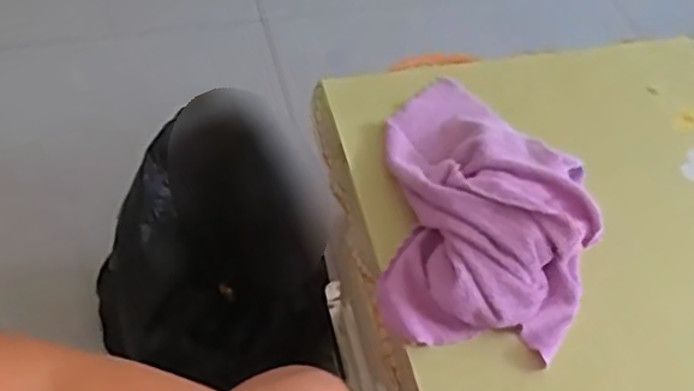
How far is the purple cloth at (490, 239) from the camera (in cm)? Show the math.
Endpoints: (450, 79), (450, 343)
Real size ~ 21.5 cm
Size in the image = 343 - 79 = 264 px
Focal length ~ 720 px
Distance = focal length * real size / size in the image = 720 * 21.5 / 264 = 58.6 cm
